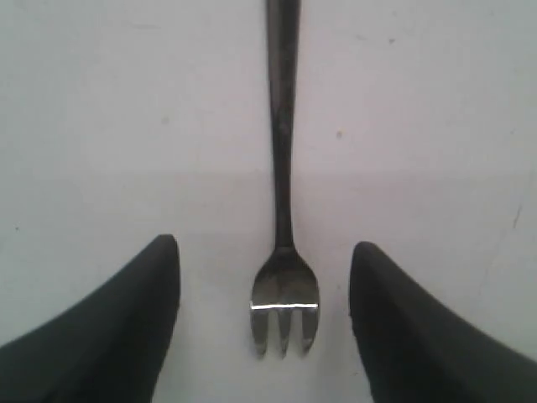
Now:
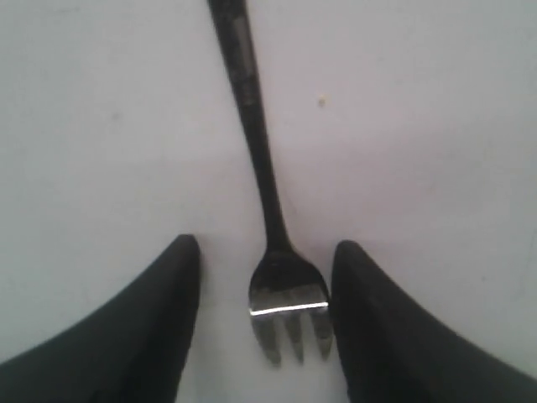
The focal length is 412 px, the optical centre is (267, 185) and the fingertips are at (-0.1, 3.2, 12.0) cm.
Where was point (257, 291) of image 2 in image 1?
[259, 287]
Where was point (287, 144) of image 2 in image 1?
[304, 167]
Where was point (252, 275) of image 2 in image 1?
[257, 273]
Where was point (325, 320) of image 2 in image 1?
[313, 319]
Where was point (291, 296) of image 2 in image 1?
[288, 295]
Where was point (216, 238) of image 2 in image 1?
[226, 240]
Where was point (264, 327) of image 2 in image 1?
[259, 321]
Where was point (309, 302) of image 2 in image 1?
[302, 302]
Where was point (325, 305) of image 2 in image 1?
[315, 306]
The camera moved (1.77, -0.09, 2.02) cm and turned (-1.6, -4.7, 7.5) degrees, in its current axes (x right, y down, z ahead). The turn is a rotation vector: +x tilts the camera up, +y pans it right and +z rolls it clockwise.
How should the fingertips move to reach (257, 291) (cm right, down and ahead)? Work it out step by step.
Match in image 1: (259, 287)
Lens distortion: small
With the camera's turn undone = (259, 287) rotated by (1.6, 4.7, -7.5) degrees = (305, 273)
Disparity in x = 305 - 257 = 48 px
Pixels from centre = 305 - 267 = 38 px
Depth = (focal length × move right - pixels from centre × move ahead) / disparity = (412 × 1.77 - 38 × 2.02) / 48 = (729.24 - 76.76) / 48 = 652.48 / 48 = 13.6 cm
Right of the camera = (x - centre x) × depth / focal length = (257 - 267) × 13.6 / 412 = -0.3 cm
Down from the camera = (y - centre y) × depth / focal length = (291 - 185) × 13.6 / 412 = 3.5 cm
Offset = (right, down, depth) - fingertips = (-0.3, 3.5, 13.6) - (-0.1, 3.2, 12.0) = (-0.2, 0.3, 1.6) cm
Would the fingertips close on that exact spot? maybe
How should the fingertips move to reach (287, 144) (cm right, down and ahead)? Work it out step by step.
Match in image 1: (304, 167)
Lens distortion: small
With the camera's turn undone = (304, 167) rotated by (1.6, 4.7, -7.5) degrees = (335, 148)
Disparity in x = 335 - 287 = 48 px
Pixels from centre = 335 - 267 = 68 px
Depth = (focal length × move right - pixels from centre × move ahead) / disparity = (412 × 1.77 - 68 × 2.02) / 48 = (729.24 - 137.36) / 48 = 591.88 / 48 = 12.3 cm
Right of the camera = (x - centre x) × depth / focal length = (287 - 267) × 12.3 / 412 = 0.6 cm
Down from the camera = (y - centre y) × depth / focal length = (144 - 185) × 12.3 / 412 = -1.2 cm
Offset = (right, down, depth) - fingertips = (0.6, -1.2, 12.3) - (-0.1, 3.2, 12.0) = (0.7, -4.4, 0.3) cm
Would the fingertips close on that exact spot? no
